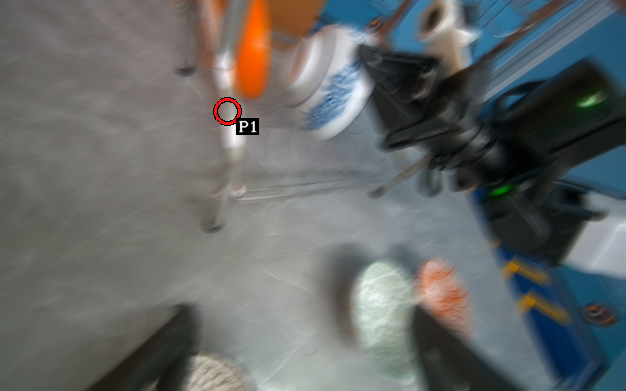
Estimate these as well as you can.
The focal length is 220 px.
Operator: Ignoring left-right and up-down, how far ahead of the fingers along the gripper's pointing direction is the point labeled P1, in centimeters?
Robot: The point labeled P1: 9.8 cm.
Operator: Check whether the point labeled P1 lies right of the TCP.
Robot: No
